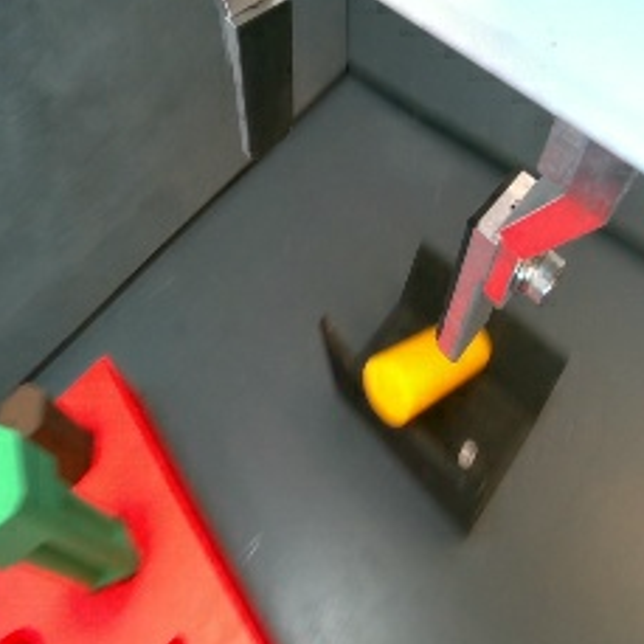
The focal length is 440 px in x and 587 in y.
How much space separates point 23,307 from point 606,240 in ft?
1.63

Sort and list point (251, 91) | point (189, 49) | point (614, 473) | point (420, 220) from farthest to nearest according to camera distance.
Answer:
1. point (189, 49)
2. point (420, 220)
3. point (614, 473)
4. point (251, 91)

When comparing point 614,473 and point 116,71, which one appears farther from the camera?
point 116,71

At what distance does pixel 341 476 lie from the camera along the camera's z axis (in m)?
0.31

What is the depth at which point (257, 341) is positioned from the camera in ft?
1.22

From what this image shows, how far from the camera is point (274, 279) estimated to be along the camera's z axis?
1.295 ft

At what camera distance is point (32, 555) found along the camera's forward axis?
0.693 feet

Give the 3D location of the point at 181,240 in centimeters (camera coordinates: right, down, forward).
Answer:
(-13.9, -6.1, 43.5)

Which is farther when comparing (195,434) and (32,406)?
(195,434)

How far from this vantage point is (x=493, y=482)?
28.6cm

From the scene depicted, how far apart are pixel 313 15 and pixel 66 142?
268 millimetres

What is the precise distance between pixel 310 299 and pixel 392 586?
0.18 meters

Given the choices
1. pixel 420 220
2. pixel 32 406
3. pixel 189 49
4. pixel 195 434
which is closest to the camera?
pixel 32 406

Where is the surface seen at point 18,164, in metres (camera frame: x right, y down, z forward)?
(-0.263, -0.102, 0.376)

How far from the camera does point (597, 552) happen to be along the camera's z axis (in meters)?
0.27

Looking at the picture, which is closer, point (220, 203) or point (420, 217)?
point (420, 217)

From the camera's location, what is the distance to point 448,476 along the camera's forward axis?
0.24 meters

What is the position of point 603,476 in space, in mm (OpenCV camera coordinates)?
(182, 75, 283)

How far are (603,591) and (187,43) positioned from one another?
0.47m

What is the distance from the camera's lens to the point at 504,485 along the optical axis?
0.29 metres

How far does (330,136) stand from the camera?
46.2 centimetres

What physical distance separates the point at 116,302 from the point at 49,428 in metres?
0.17

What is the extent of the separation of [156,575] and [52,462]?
0.275ft
